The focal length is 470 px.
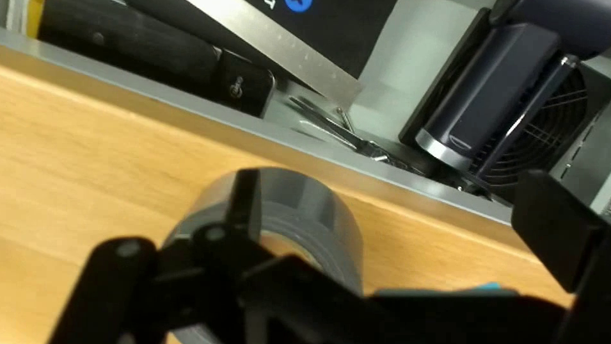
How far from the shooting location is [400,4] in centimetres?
38.4

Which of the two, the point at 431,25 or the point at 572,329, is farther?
the point at 431,25

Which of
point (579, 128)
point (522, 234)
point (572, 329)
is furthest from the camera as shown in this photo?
point (579, 128)

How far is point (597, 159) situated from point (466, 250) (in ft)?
0.617

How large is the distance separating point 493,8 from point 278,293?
0.352 m

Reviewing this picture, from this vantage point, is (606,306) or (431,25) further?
(431,25)

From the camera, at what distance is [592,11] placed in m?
0.324

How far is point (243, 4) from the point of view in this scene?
1.201 feet

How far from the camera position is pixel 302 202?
240mm

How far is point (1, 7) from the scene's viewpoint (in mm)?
379

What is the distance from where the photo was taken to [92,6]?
0.381m

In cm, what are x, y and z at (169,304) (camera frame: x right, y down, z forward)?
(-3.2, 3.2, 11.3)

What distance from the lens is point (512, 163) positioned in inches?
15.92

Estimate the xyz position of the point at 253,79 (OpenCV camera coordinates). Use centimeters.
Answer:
(-4.4, -7.7, 39.2)

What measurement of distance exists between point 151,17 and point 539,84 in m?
0.312

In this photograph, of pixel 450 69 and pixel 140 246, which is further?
pixel 450 69

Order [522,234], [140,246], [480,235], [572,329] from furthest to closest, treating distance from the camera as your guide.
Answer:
1. [480,235]
2. [522,234]
3. [140,246]
4. [572,329]

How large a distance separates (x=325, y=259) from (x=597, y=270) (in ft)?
0.474

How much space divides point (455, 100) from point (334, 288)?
1.030ft

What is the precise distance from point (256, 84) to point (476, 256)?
8.61 inches

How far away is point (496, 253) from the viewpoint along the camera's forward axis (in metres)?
0.287

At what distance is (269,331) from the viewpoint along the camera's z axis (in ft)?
0.324

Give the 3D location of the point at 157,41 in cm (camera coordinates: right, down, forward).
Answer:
(-12.2, -10.7, 38.5)
